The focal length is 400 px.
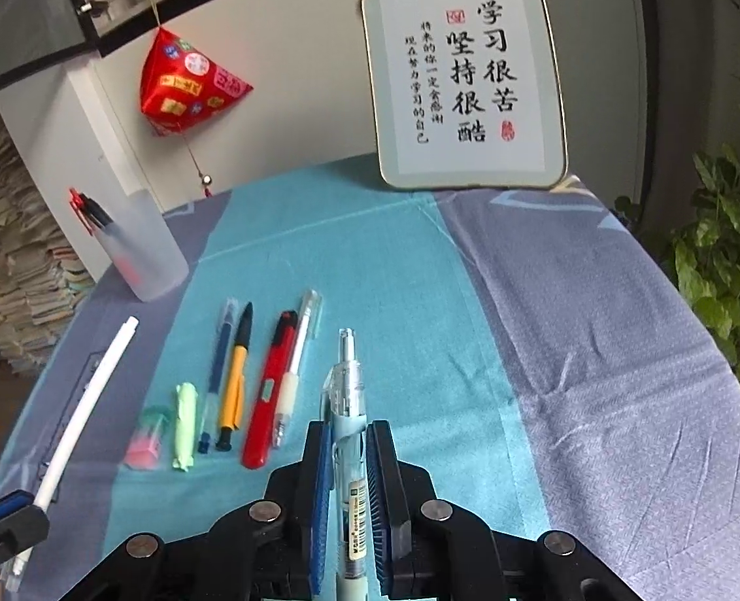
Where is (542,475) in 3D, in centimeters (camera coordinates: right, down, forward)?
(8.4, 8.2, 16.7)

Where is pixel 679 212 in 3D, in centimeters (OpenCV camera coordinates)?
(68.1, -20.6, 68.0)

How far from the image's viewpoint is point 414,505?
0.079 meters

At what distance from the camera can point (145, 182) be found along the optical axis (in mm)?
741

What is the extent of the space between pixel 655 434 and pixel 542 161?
277mm

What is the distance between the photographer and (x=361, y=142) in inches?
28.18

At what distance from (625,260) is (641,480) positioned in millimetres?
175

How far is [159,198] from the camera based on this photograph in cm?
77.1

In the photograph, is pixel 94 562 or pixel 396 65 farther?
pixel 396 65

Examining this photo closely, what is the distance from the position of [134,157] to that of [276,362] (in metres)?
0.710

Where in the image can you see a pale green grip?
[351,471]

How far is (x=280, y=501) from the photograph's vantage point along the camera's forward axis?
3.16 inches

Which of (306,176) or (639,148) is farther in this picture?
(639,148)

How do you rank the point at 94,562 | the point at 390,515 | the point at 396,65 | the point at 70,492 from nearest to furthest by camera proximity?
the point at 390,515
the point at 94,562
the point at 70,492
the point at 396,65

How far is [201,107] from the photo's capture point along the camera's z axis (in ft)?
1.880

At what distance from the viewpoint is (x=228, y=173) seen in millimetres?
744

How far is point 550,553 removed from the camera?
0.196ft

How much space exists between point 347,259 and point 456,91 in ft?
0.673
